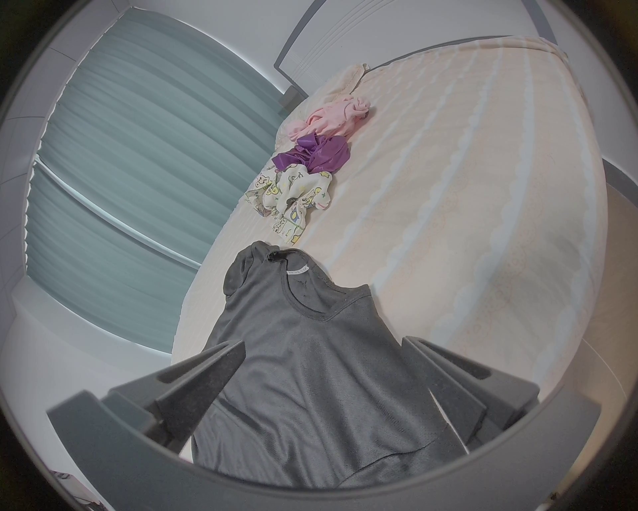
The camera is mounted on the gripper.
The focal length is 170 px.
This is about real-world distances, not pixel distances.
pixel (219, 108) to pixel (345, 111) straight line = 144.7 cm.
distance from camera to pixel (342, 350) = 15.0 cm.
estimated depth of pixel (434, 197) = 15.5 cm.
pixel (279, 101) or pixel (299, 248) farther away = Pixel (279, 101).
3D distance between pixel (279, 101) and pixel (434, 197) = 178.8 cm.
